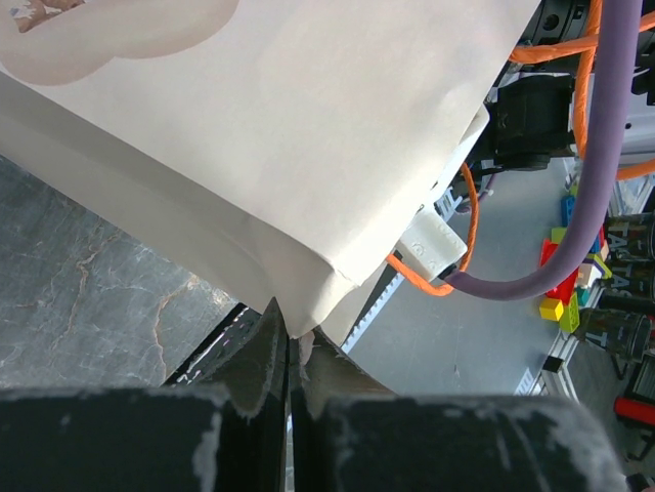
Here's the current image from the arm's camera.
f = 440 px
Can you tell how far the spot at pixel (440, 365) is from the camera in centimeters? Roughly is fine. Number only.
58
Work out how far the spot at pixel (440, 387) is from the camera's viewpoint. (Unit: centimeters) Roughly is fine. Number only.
58
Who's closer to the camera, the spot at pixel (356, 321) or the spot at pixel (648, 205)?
spot at pixel (356, 321)
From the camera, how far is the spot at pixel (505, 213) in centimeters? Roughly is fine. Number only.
66
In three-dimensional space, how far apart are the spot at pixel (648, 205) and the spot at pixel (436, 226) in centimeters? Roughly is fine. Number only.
115
